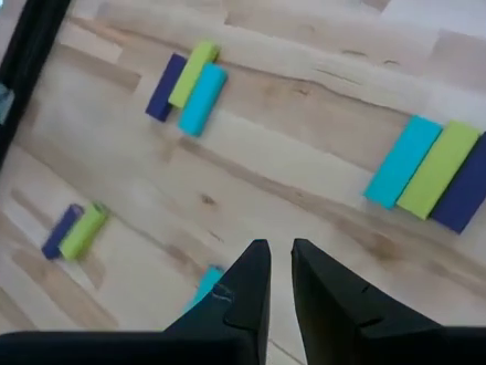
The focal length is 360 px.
If depth is the z coordinate along the optical axis, pointing away from the lens, is the depth of the yellow-green block at (455,143) lower than that of the dark purple block at (158,110)? Answer: Yes.
To list the dark purple block at (158,110) after the yellow-green block at (455,143) when naming things across the image from one edge to the other, which edge, right or left, do you begin at? Answer: Right.
In a per-half count of items, which half's total, left or right, does the yellow-green block at (455,143) not add to? Answer: Left.
If the rule is 'grab the dark purple block at (158,110) unless it is farther from the camera than the yellow-green block at (455,143)', should the dark purple block at (158,110) be grabbed? Answer: No.
